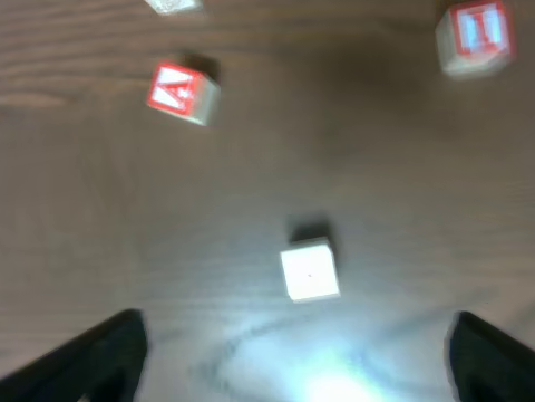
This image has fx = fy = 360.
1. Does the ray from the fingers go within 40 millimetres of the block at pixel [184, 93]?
no
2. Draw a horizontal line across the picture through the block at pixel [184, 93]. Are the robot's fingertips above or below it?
below
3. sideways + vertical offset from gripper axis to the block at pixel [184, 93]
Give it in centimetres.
left 7.0, up 3.3
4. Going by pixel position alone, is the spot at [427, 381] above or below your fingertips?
below
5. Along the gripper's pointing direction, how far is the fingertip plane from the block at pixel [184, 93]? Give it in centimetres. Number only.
16.6
